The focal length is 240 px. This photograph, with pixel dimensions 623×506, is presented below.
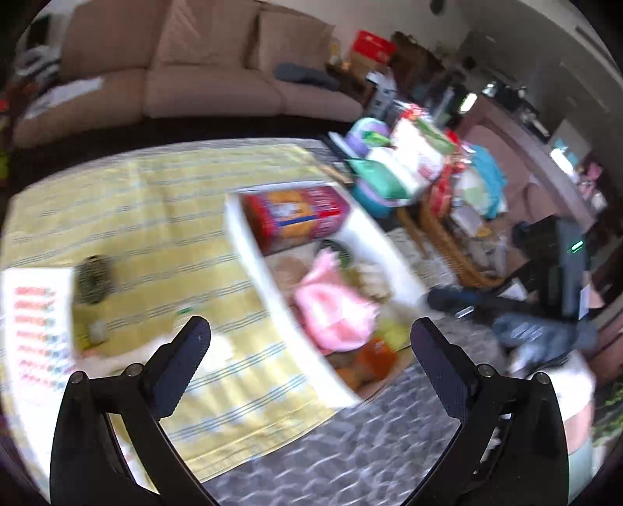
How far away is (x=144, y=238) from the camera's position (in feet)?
0.942

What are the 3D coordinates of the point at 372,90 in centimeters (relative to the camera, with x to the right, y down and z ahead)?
(40.8, -105.3, 128.1)

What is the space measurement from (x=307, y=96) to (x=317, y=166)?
76.7 cm

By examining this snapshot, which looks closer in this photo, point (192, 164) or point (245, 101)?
point (192, 164)

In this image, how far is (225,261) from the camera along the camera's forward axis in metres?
0.324

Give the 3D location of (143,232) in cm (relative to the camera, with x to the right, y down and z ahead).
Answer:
(-24.3, -2.7, 29.1)

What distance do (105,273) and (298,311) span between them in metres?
0.265

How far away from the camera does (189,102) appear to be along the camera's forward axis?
719 mm

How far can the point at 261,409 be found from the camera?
0.728 feet

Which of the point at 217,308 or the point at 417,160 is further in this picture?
the point at 417,160

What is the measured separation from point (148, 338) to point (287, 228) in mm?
229

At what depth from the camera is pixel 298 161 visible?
1.835 ft

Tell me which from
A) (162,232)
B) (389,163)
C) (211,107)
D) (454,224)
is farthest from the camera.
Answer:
(211,107)

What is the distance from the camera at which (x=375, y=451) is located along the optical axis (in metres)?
0.225

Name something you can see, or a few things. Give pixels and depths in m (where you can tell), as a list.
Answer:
- sofa (202, 77): 0.777 m
- crumpled pink cloth (331, 307): 0.258 m
- black round mesh (91, 278)
- tablecloth (155, 202): 0.329 m
- white box (252, 253): 0.270 m
- red-printed white sheet (30, 330)

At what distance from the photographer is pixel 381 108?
181.3 centimetres

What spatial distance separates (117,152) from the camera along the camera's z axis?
0.640 meters

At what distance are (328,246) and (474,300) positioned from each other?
27.4cm
